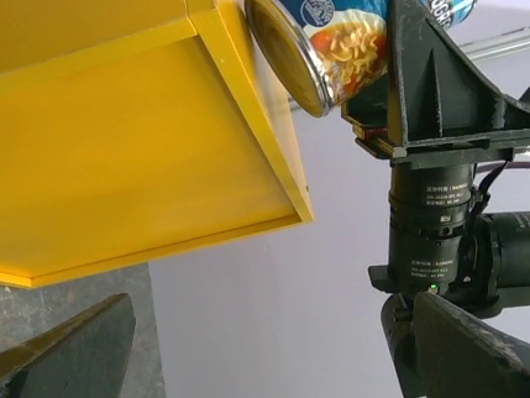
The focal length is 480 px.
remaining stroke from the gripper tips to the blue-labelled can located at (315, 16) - 0.170 metres
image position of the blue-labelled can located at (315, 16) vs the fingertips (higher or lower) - higher
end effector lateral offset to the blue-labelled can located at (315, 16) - 0.024 metres to the right
